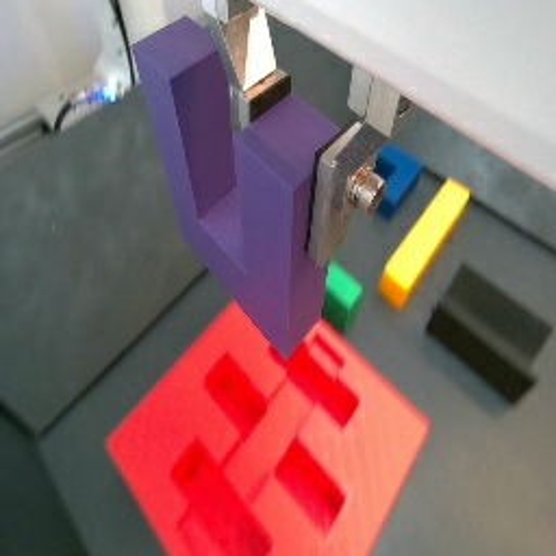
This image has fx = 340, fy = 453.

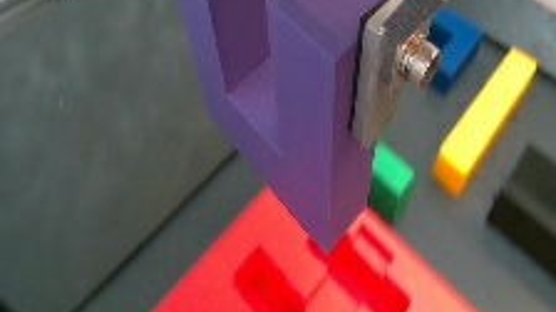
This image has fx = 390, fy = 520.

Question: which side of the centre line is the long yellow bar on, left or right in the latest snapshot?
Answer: Right

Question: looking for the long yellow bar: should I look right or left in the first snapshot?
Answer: Right

